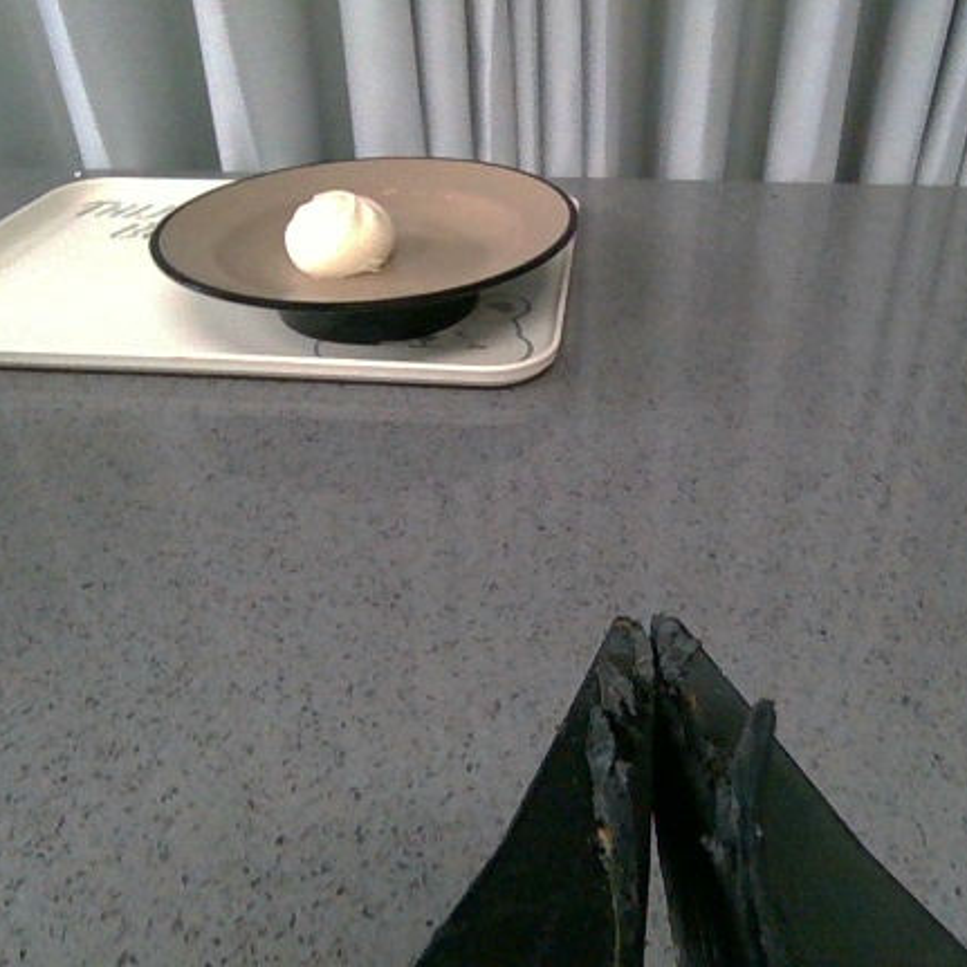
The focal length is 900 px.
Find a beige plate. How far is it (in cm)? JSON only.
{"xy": [479, 225], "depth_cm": 53.5}
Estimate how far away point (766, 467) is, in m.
0.38
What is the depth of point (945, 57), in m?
0.66
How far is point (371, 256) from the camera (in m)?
0.47
